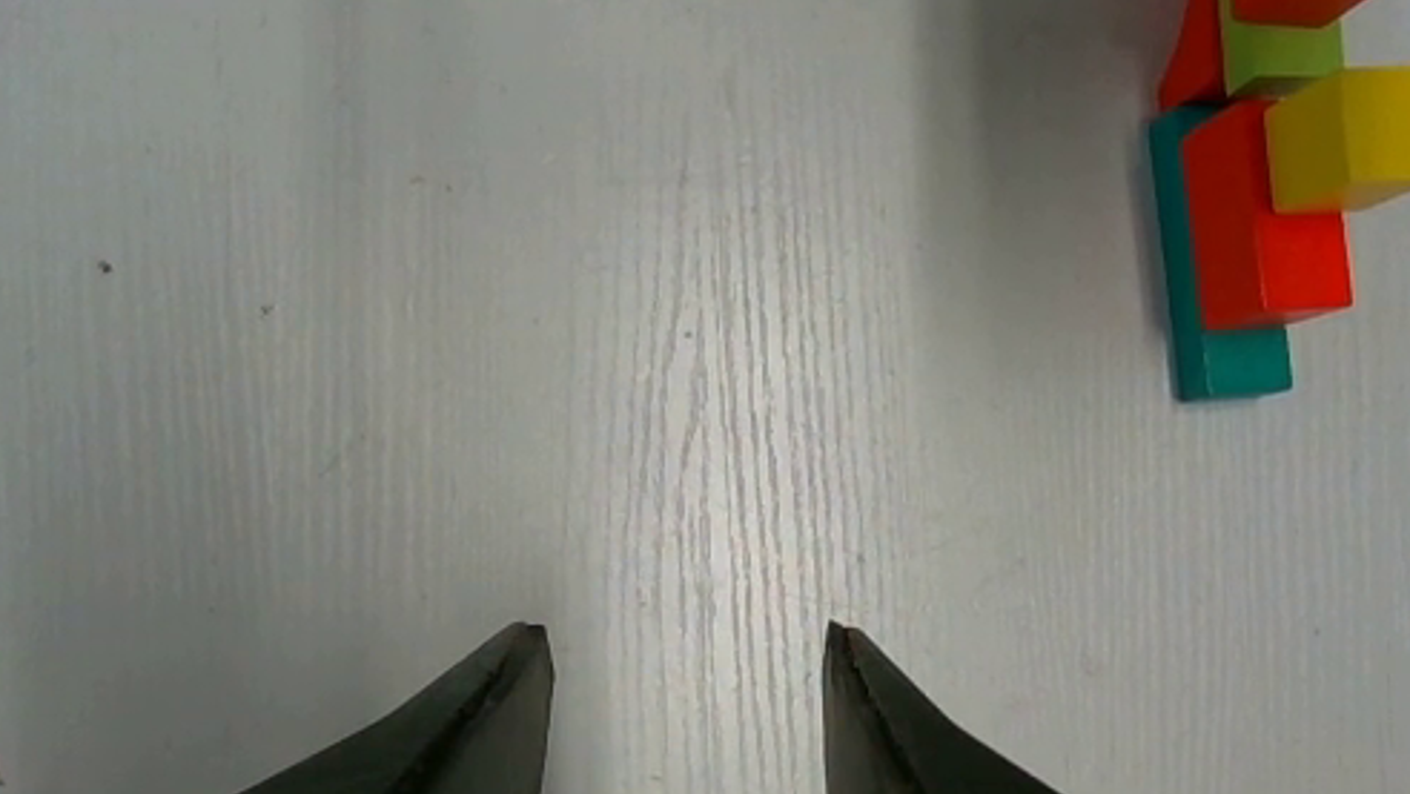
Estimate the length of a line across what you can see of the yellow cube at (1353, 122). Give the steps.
Real size ≈ 3.1 cm
Endpoints: (1348, 69), (1363, 209)
Apparent size = √((1363 − 1348)² + (209 − 69)²) = 141 px
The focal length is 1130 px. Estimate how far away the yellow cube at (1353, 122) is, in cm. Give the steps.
Depth = focal length × real size ÷ apparent size = 1130 × 3.1 ÷ 141 = 24.8 cm
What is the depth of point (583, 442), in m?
0.263
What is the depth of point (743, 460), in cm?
27.0
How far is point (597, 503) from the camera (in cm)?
26.3
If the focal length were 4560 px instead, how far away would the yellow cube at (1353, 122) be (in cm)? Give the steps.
Depth = focal length × real size ÷ apparent size = 4560 × 3.1 ÷ 141 = 100.3 cm
